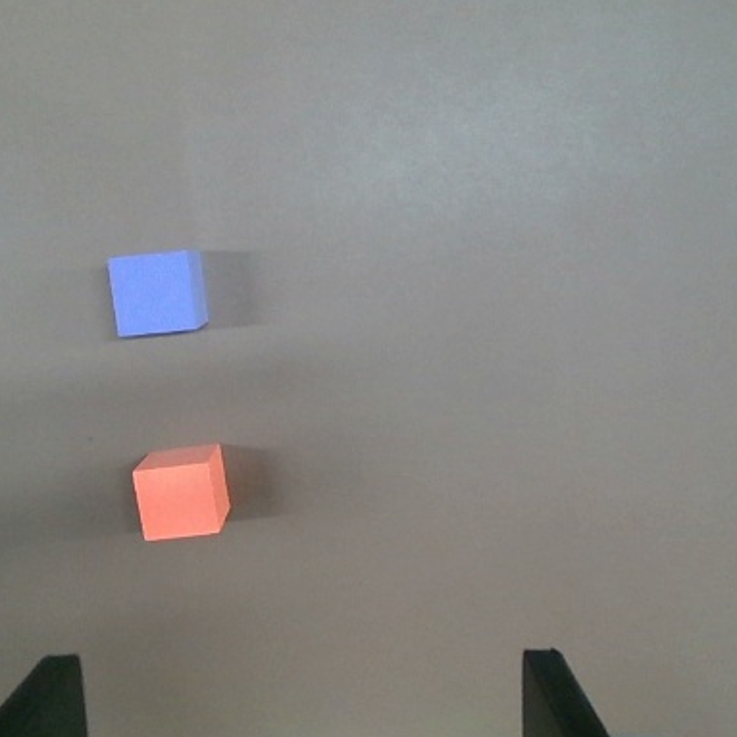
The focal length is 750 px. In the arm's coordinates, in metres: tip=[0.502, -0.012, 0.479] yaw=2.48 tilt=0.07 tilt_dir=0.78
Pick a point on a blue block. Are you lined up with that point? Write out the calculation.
Blue block: pixel (158, 289)
Where the gripper would land: (339, 358)
Gap right in the image ≈ -0.135 m
Gap up in the image ≈ 0.062 m
Image right, in the arm's axes = (cos(yaw), sin(yaw)) = (cos(2.48), sin(2.48)) = (-0.789, 0.614)
Image up, in the arm's axes = (-sin(yaw), cos(yaw)) = (-0.614, -0.789)
Move = gap right × image right + gap up × image up = -0.135 × (-0.789, 0.614) + 0.062 × (-0.614, -0.789) = (0.068, -0.132) m
New position = tip + move = (0.502, -0.012) + (0.068, -0.132) = (0.570, -0.144) m
Length of the move = √(0.068² + (-0.132)²) = 0.148 m
Lined up (within 0.02 m)? 0.148 ≥ 0.02, so no
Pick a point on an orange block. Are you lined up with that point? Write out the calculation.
Orange block: pixel (179, 482)
Where the gripper would land: (339, 358)
Gap right in the image ≈ -0.128 m
Gap up in the image ≈ -0.090 m
Image right, in the arm's axes = (cos(yaw), sin(yaw)) = (cos(2.48), sin(2.48)) = (-0.789, 0.614)
Image up, in the arm's axes = (-sin(yaw), cos(yaw)) = (-0.614, -0.789)
Move = gap right × image right + gap up × image up = -0.128 × (-0.789, 0.614) + (-0.090) × (-0.614, -0.789) = (0.156, -0.008) m
New position = tip + move = (0.502, -0.012) + (0.156, -0.008) = (0.658, -0.020) m
Length of the move = √(0.156² + (-0.008)²) = 0.156 m
Lined up (within 0.02 m)? 0.156 ≥ 0.02, so no
